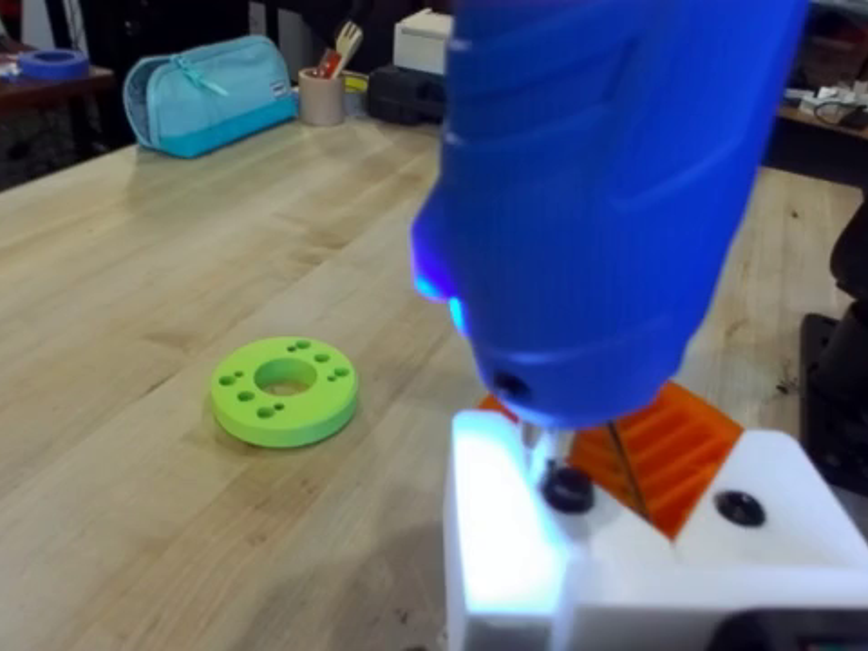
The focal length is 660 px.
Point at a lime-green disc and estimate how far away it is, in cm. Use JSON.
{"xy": [286, 378], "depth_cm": 41.9}
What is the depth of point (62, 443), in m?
0.376
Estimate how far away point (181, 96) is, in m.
0.711
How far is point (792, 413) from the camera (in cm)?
45.2
